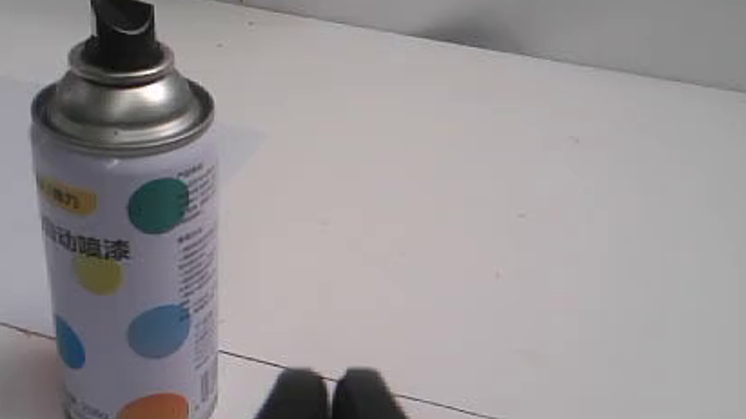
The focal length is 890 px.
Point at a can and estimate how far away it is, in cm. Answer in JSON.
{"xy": [127, 276], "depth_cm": 29.4}
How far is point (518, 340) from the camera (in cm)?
41.3
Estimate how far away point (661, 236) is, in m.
0.495
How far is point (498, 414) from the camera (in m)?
0.372
